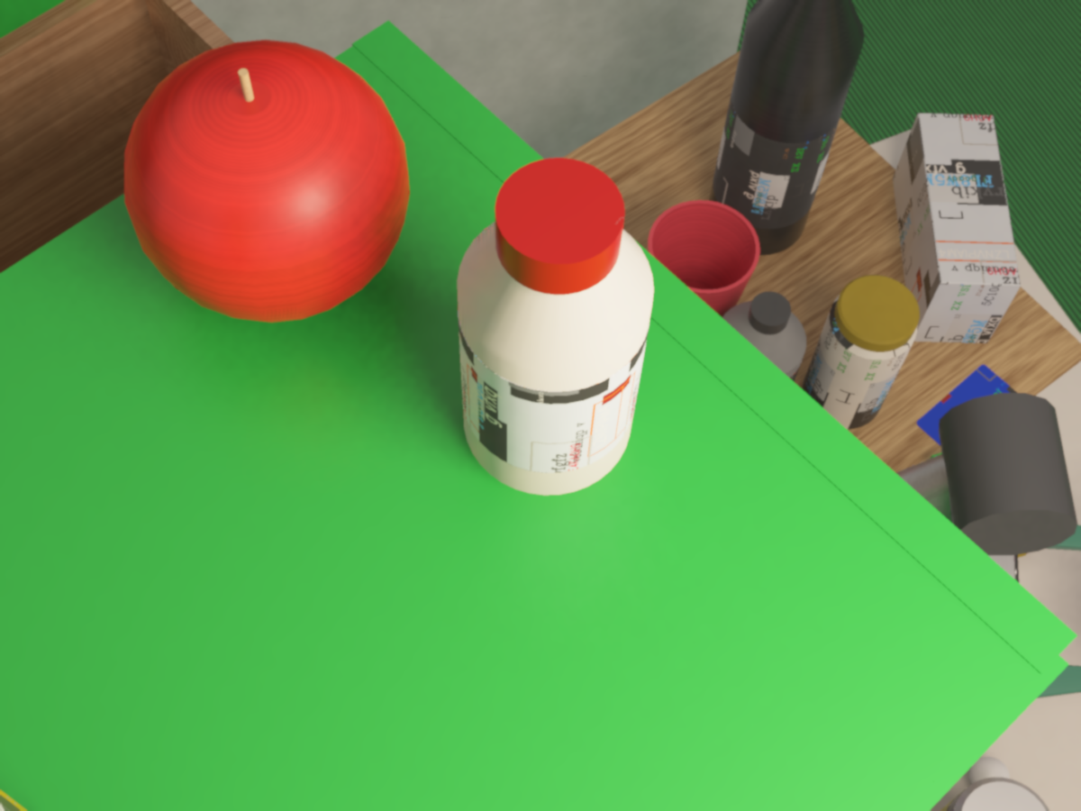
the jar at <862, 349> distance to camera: 42 inches
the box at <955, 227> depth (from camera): 46 inches
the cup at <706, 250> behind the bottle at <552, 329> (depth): 33 inches
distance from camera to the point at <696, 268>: 48 inches
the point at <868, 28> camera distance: 96 inches
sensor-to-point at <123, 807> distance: 15 inches
